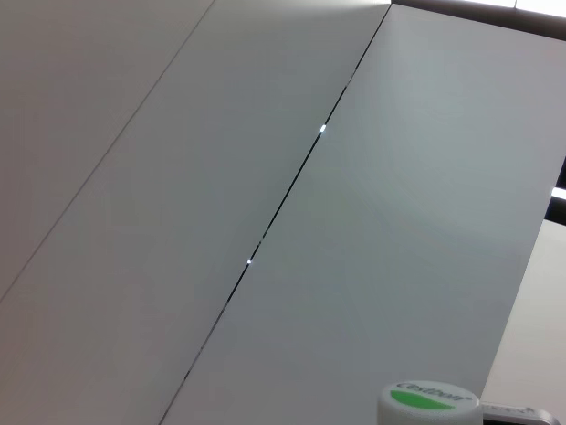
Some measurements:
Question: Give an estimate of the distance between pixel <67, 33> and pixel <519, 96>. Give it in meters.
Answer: Just about 0.776 m.

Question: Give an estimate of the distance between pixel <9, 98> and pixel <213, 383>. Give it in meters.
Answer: Just about 0.546 m.

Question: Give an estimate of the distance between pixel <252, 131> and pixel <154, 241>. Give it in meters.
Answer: Just about 0.228 m.

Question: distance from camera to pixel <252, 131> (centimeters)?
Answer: Its depth is about 81.4 cm.

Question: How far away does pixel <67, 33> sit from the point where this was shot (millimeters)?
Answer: Around 491 mm.

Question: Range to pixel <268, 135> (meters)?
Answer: The depth is 0.863 m.

